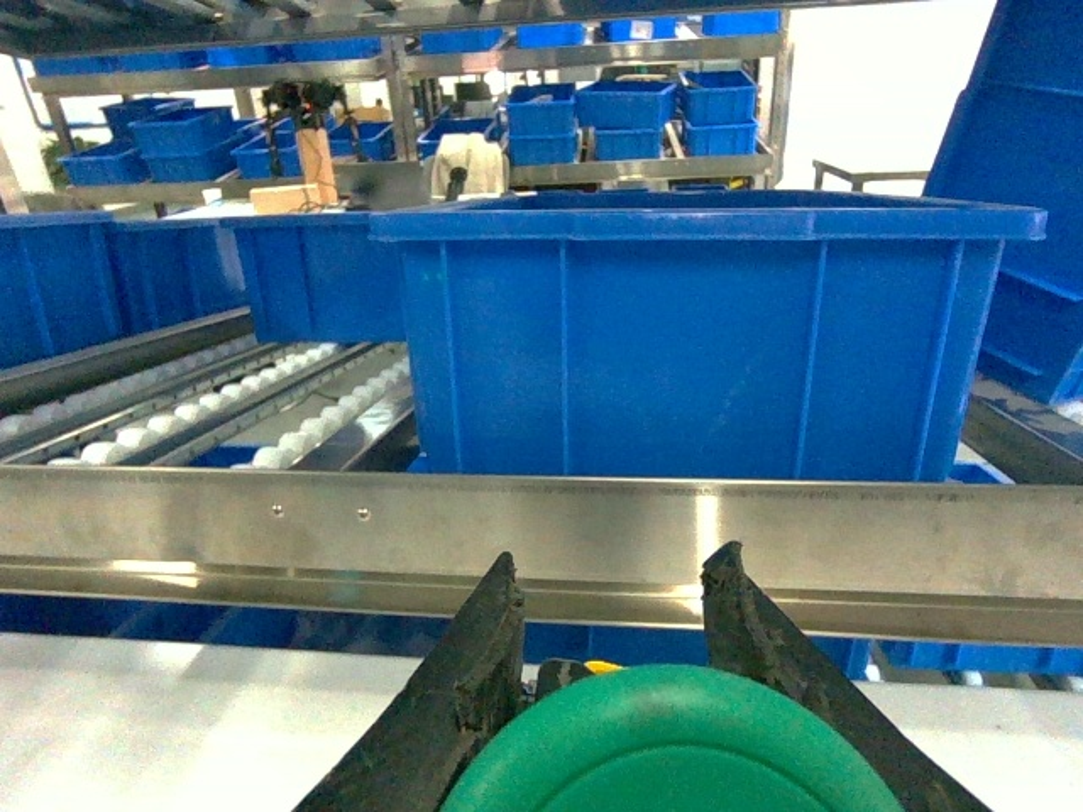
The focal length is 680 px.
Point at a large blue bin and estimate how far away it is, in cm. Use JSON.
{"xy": [694, 337], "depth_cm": 37.3}
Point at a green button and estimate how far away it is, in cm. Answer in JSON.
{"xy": [677, 745], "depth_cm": 6.6}
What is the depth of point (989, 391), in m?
0.514
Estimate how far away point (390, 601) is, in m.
0.432
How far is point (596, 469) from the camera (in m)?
0.408
